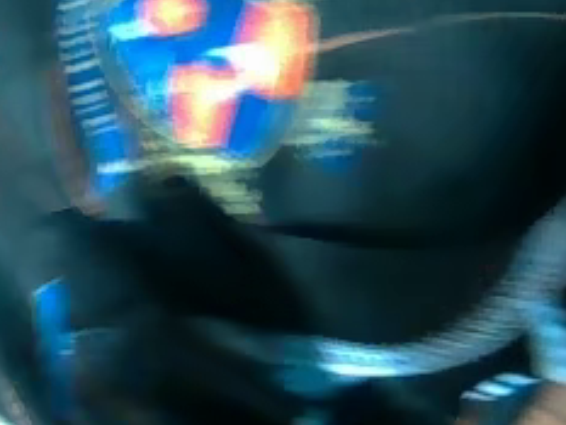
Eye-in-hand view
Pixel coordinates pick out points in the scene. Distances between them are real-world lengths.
What's the spatial distance between point (112, 290) and point (15, 81)?
Answer: A string stretched from point (112, 290) to point (15, 81) would measure 4.3 centimeters.
Could you estimate how far point (15, 81) is from the camera?
Answer: Along the camera's viewing axis, point (15, 81) is 14.0 centimeters out.
How far from the camera would you say point (171, 263) is?
Answer: The scene depth at point (171, 263) is 13.5 centimeters.
Tell me the distance from the viewpoint to point (66, 343).
Answer: The photo places point (66, 343) at a depth of 14.0 centimeters.
How far off is point (171, 263) from point (185, 180)?
Answer: A straight line from point (185, 180) to point (171, 263) would be 1.5 centimeters long.
How far do you reckon point (312, 372) is from point (280, 188)?
Answer: Point (280, 188) lies at a distance from point (312, 372) of about 3.1 centimeters.
